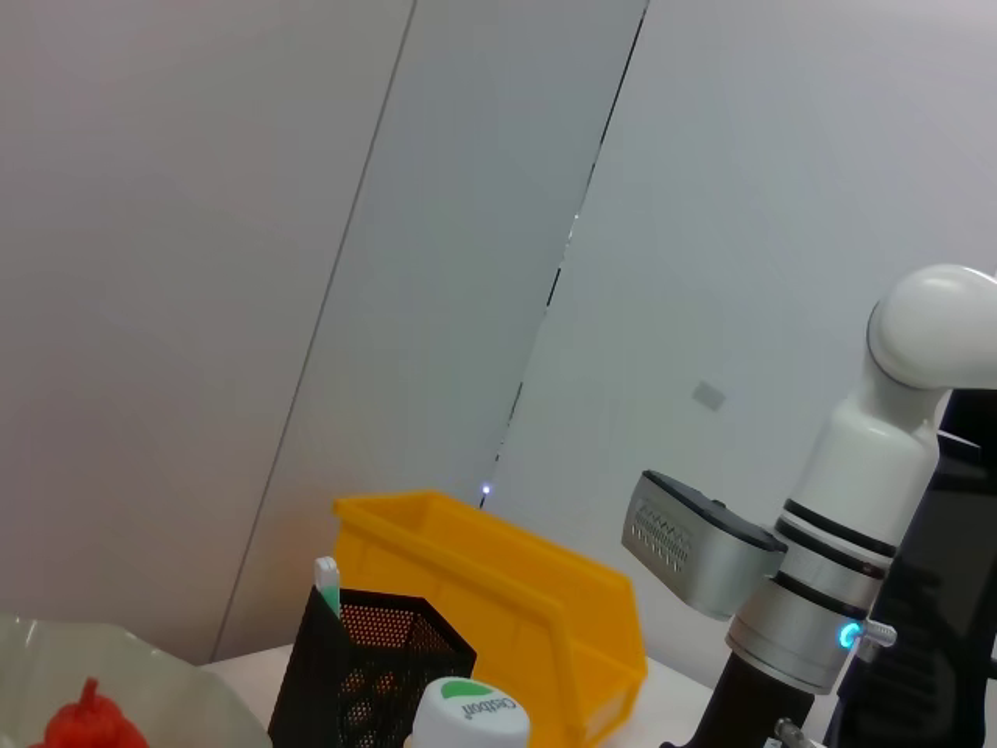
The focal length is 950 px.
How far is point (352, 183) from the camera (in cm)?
64.7
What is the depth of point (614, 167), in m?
1.00
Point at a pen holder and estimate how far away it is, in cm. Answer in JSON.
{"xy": [362, 669], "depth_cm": 45.9}
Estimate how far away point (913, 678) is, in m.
1.77
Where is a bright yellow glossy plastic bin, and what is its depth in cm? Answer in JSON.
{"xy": [546, 616], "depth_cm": 58.5}
